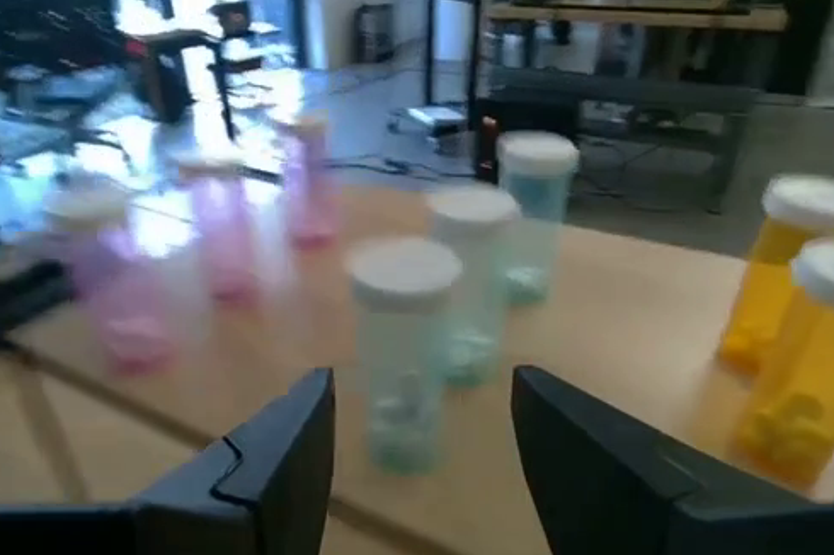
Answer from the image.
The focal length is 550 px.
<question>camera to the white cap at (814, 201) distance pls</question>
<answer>6.2 in</answer>
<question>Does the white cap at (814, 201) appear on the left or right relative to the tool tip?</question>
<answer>Right</answer>
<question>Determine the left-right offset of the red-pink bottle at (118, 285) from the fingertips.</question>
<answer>Left: 3.8 in</answer>
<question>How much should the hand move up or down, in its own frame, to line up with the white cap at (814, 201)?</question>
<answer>Up: 1.0 in</answer>
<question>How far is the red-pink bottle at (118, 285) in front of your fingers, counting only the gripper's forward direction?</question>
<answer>2.8 in</answer>
